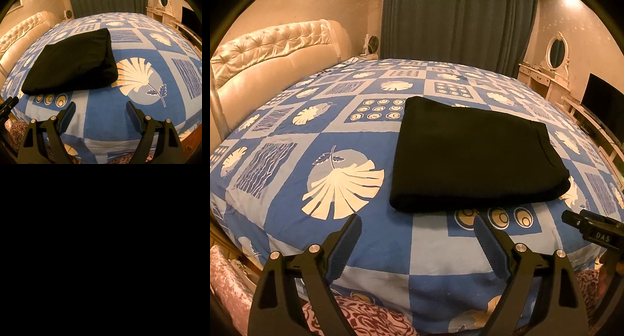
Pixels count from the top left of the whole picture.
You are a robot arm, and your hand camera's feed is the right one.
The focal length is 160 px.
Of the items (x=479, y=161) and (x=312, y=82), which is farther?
(x=312, y=82)

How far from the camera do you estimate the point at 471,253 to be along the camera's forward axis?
0.478 ft

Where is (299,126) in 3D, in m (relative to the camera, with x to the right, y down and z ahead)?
(-0.309, -0.125, 0.319)

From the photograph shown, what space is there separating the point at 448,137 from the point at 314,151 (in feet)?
0.762

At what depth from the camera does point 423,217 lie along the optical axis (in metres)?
0.172

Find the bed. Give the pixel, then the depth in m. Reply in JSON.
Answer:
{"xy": [365, 258], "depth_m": 0.137}

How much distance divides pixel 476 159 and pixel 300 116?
1.560ft

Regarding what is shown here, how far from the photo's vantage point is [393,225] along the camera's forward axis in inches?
6.45

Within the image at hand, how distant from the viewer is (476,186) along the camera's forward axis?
165mm

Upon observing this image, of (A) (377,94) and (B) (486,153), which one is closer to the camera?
(B) (486,153)

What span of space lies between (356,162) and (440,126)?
139mm

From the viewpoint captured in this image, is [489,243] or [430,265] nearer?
[489,243]

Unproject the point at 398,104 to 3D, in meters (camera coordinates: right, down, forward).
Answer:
(-0.051, -0.183, 0.395)

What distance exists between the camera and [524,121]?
25.2cm

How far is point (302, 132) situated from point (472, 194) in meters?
0.375

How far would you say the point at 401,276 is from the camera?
128 mm

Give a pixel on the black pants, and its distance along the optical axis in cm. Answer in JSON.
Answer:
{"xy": [471, 154], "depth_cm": 19.4}

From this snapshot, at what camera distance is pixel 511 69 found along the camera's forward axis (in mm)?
2138

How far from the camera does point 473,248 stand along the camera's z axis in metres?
0.149
